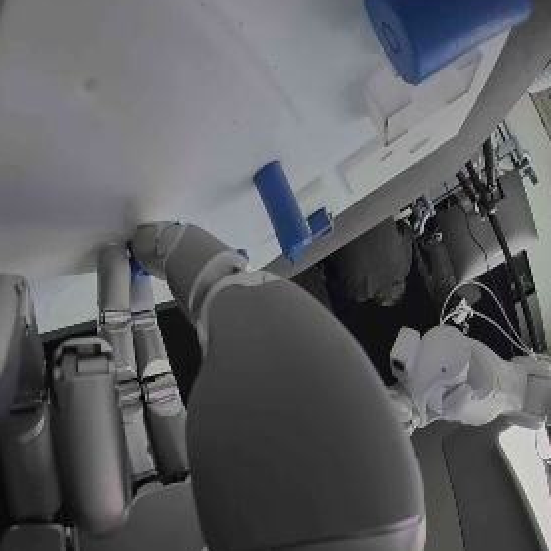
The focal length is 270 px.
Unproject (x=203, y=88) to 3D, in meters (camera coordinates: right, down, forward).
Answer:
(-0.022, -0.053, 0.085)

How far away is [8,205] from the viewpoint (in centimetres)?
5.4

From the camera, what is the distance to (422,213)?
150.0 centimetres

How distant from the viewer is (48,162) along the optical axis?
5.8 cm

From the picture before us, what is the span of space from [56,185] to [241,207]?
129 mm

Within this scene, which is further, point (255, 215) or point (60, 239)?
point (255, 215)

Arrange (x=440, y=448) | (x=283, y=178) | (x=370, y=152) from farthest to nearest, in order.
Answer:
(x=440, y=448), (x=370, y=152), (x=283, y=178)

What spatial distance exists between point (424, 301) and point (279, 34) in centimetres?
306.7

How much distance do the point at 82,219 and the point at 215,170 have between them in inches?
2.64

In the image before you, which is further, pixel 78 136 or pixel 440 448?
pixel 440 448

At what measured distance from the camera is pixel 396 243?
150.2cm

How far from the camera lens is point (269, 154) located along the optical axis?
0.483 ft

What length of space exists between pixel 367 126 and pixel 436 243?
259.3cm

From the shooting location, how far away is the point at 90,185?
8.0 centimetres

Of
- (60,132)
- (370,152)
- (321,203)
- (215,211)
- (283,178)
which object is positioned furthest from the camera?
(321,203)

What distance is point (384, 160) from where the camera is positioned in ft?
0.79

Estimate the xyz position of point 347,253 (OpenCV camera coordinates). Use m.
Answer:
(0.411, -0.104, 1.539)

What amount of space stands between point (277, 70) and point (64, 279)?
13.3cm

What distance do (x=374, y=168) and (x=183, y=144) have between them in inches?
8.00

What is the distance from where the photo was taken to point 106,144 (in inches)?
2.85

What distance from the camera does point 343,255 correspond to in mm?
1567

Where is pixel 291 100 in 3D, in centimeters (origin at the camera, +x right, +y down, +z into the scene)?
(1.0, -6.5, 11.8)

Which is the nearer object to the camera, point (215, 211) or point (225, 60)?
point (225, 60)
